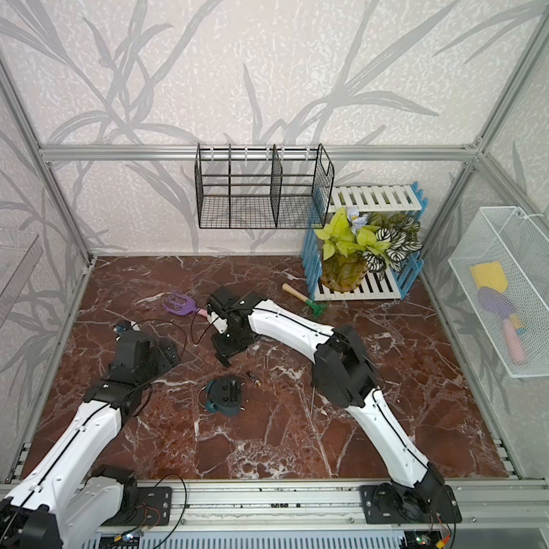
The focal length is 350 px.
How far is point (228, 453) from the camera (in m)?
0.826
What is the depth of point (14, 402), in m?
0.894
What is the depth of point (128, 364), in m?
0.639
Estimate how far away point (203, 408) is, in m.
0.870
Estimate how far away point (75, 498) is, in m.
0.569
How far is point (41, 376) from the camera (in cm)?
99.9
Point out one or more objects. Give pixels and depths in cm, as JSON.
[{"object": "green wooden mini rake", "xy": [317, 309], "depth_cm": 108.8}, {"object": "aluminium base rail", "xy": [187, 505], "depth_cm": 76.5}]
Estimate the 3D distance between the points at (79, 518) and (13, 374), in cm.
51.5
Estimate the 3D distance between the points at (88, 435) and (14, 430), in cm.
52.9
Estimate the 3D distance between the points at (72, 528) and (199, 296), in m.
0.703
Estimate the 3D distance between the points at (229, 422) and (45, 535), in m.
0.519
